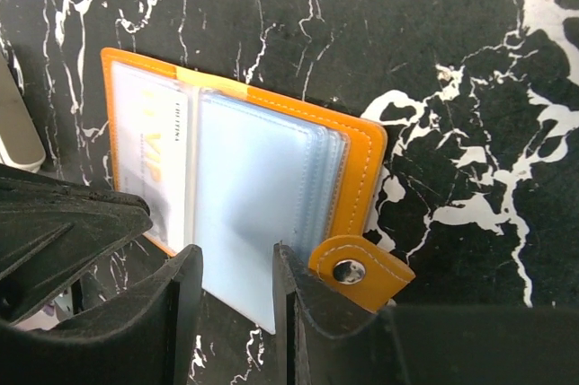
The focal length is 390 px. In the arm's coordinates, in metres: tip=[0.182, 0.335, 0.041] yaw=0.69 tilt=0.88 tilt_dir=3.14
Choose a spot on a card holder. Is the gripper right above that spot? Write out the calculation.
Card holder: at (250, 166)
Where the gripper would land: (259, 240)
Gap right in the picture ~ -0.004 m
Gap up in the picture ~ 0.031 m
Picture right, in the arm's axes = (cos(yaw), sin(yaw)) = (cos(0.69), sin(0.69)) = (0.771, 0.637)
Picture up, in the arm's axes = (-sin(yaw), cos(yaw)) = (-0.637, 0.771)
Move = gap right * picture right + gap up * picture up = -0.004 * (0.771, 0.637) + 0.031 * (-0.637, 0.771) = (-0.023, 0.021) m
New position = tip + move = (0.182, 0.335) + (-0.023, 0.021) = (0.159, 0.356) m
Distance to move = sqrt((-0.023)**2 + 0.021**2) = 0.031 m
Lined up (within 0.02 m)? 0.031 >= 0.02, so no
